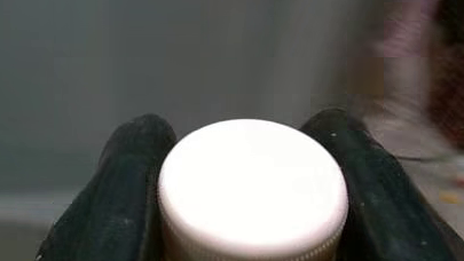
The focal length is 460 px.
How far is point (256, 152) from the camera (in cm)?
7.2
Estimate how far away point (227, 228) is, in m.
0.06
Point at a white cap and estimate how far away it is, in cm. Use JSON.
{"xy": [254, 198], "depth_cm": 6.5}
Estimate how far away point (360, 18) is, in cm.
22.1
